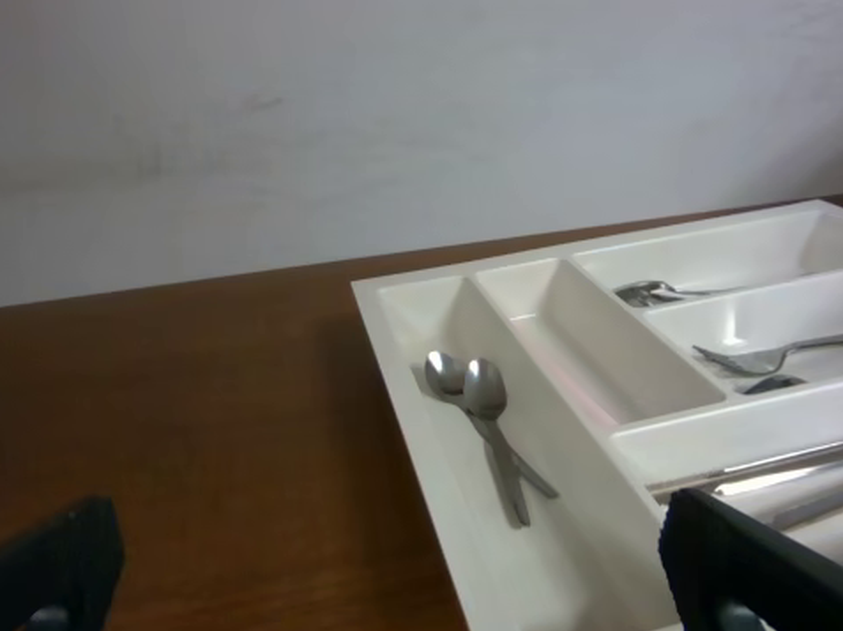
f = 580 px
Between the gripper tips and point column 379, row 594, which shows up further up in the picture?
The gripper tips are further up in the picture.
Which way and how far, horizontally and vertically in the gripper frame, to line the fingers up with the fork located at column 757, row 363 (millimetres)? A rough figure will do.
The in-plane displacement from the gripper axis to the fork located at column 757, row 363 amounts to 250 millimeters right and 128 millimeters down.
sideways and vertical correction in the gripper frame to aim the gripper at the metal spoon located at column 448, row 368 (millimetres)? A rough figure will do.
The in-plane displacement from the gripper axis to the metal spoon located at column 448, row 368 amounts to 36 millimeters right and 134 millimeters down.
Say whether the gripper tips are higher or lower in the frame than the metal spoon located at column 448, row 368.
In the frame, the gripper tips appear lower than the metal spoon located at column 448, row 368.
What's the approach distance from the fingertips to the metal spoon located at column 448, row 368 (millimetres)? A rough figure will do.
The metal spoon located at column 448, row 368 lies ahead of the gripper tips, along the gripper axis, by 273 millimeters.
